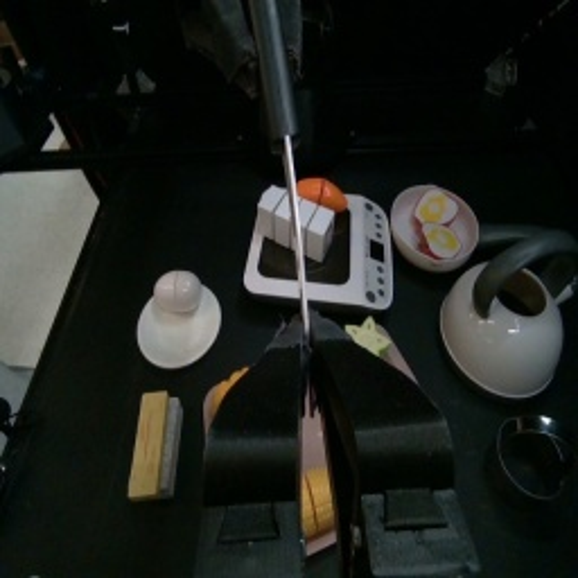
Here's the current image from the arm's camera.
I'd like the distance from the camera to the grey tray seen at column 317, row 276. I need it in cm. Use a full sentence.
The grey tray seen at column 317, row 276 appears at a camera distance of 47.5 cm.
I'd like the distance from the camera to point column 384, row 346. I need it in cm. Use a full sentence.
Point column 384, row 346 appears at a camera distance of 41.7 cm.
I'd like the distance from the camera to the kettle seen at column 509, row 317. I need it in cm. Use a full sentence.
The kettle seen at column 509, row 317 appears at a camera distance of 39.5 cm.
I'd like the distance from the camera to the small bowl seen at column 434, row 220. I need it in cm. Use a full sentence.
The small bowl seen at column 434, row 220 appears at a camera distance of 55.2 cm.
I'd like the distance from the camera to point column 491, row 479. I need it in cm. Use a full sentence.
Point column 491, row 479 appears at a camera distance of 35.9 cm.
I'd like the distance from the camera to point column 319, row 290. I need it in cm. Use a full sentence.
Point column 319, row 290 appears at a camera distance of 46.1 cm.
